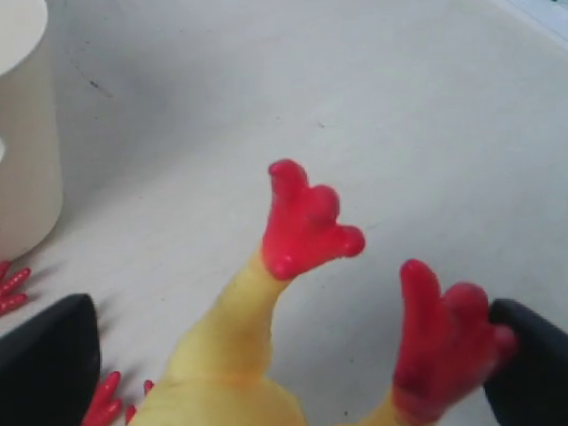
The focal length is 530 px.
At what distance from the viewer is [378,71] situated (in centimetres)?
50.6

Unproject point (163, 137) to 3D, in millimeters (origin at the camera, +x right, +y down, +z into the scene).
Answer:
(-92, -58, 403)

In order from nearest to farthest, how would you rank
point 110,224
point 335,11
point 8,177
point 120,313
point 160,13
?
point 8,177
point 120,313
point 110,224
point 160,13
point 335,11

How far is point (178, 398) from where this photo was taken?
17.8 cm

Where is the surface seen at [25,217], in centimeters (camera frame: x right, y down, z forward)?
(-14.0, 0.2, 29.1)

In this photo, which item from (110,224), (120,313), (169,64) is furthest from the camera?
(169,64)

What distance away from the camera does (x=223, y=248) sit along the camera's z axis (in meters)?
0.355

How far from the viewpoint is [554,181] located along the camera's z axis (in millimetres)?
460

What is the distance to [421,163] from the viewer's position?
17.42 inches

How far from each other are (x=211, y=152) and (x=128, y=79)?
0.329 feet

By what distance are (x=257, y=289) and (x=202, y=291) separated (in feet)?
0.597

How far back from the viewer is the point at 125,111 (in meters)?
0.411

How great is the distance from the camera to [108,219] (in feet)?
1.152

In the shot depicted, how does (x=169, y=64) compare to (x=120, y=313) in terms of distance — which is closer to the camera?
(x=120, y=313)

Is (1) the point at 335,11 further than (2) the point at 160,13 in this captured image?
Yes

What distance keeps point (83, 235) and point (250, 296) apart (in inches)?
8.38

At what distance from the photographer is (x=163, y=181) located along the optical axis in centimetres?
37.8

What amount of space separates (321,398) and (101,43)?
1.112ft

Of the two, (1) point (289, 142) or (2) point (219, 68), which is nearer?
(1) point (289, 142)

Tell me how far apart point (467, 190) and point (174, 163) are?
0.773 feet

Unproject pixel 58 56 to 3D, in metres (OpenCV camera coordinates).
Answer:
(-0.184, -0.128, 0.433)

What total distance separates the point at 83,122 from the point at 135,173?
0.202 ft

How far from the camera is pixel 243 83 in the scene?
18.01 inches
